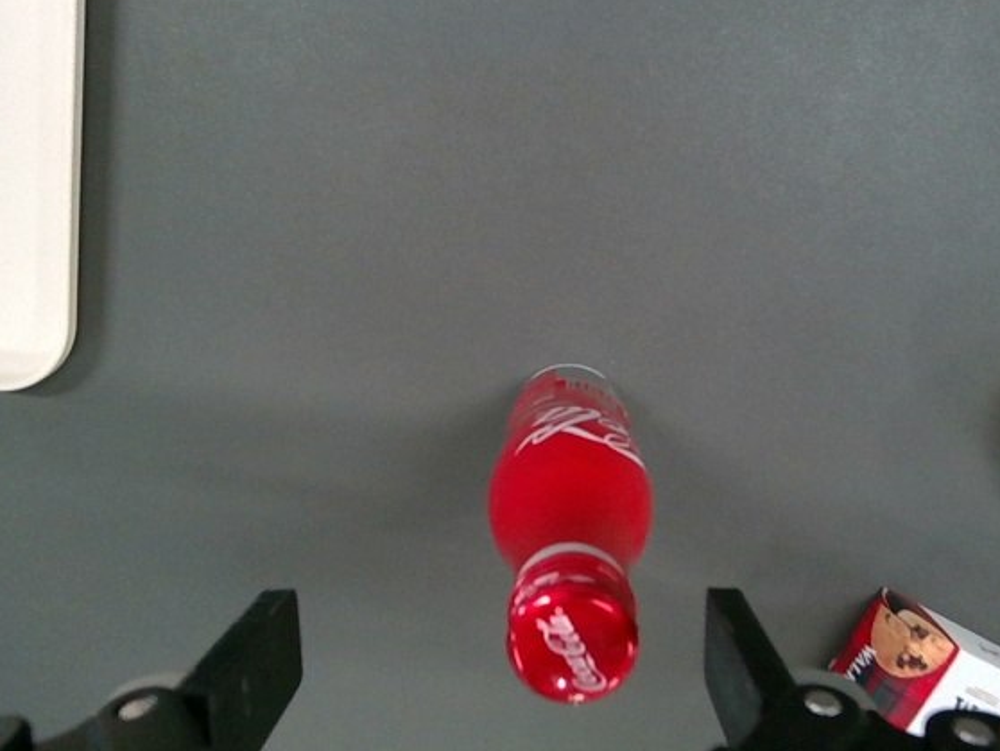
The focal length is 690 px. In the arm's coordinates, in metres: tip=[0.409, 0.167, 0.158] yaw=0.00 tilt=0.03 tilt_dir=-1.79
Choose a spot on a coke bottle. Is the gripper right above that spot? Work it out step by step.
Coke bottle: pixel (572, 508)
Where the gripper would land: (504, 539)
Offset right in the picture ≈ 0.019 m
Offset up in the picture ≈ 0.009 m
Picture right, in the arm's axes = (cos(yaw), sin(yaw)) = (cos(0.00), sin(0.00)) = (1.000, 0.000)
Picture up, in the arm's axes = (-sin(yaw), cos(yaw)) = (0.000, 1.000)
Move = offset right * picture right + offset up * picture up = 0.019 * (1.000, 0.000) + 0.009 * (0.000, 1.000) = (0.019, 0.009) m
Target = tip + move = (0.409, 0.167) + (0.019, 0.009) = (0.428, 0.176) m
Length of the move = sqrt(0.019^2 + 0.009^2) = 0.021 m
Lined up (within 0.02 m)? 0.021 >= 0.02, so no
